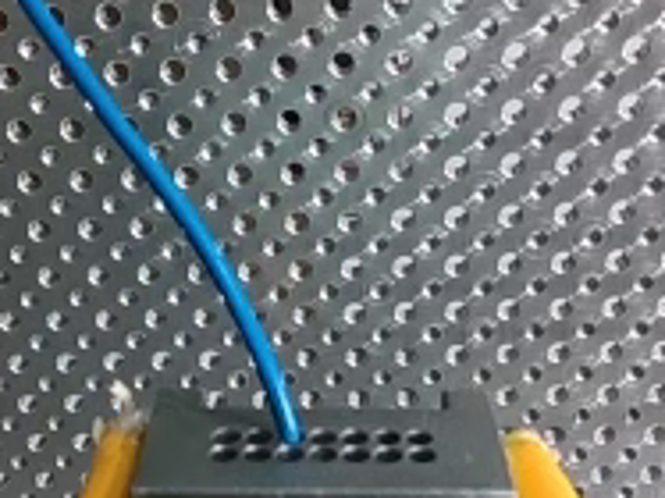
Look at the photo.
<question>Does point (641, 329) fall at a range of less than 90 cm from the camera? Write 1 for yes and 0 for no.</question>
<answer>1</answer>
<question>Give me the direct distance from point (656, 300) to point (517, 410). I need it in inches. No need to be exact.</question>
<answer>about 3 in</answer>
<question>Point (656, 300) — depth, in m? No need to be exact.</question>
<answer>about 0.41 m</answer>
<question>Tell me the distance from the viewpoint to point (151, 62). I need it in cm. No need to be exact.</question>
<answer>about 38 cm</answer>
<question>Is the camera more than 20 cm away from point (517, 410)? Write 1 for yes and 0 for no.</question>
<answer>1</answer>
